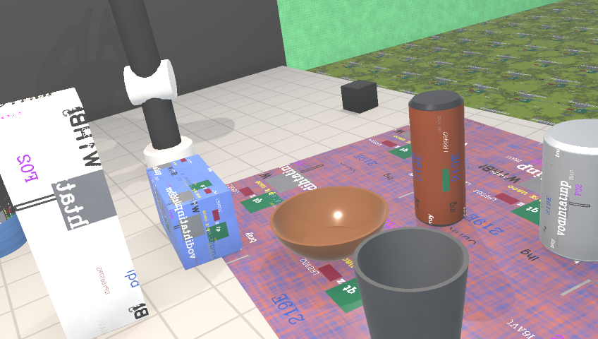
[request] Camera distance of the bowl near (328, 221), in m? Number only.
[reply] 0.590
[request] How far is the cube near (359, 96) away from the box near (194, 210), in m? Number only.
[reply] 0.460
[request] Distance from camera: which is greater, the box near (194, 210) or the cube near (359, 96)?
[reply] cube
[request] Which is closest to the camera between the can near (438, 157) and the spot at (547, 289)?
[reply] spot at (547, 289)
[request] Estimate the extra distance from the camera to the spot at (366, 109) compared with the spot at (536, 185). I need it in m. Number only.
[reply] 0.318
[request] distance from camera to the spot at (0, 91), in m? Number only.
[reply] 1.016
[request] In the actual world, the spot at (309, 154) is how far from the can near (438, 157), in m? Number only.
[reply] 0.293
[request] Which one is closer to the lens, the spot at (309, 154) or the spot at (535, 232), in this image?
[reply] spot at (535, 232)
